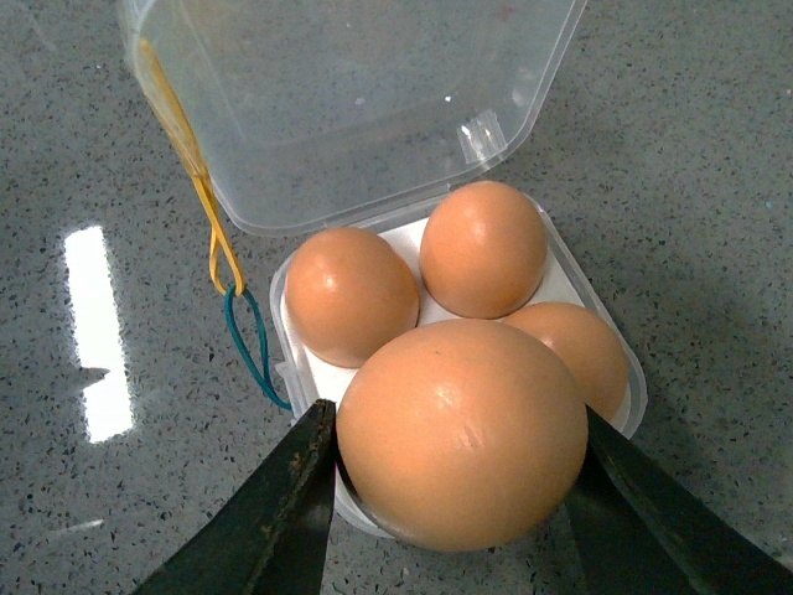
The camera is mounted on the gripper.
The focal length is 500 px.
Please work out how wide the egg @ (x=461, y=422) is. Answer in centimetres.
4.1 cm
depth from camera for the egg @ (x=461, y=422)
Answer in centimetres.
7.4 cm
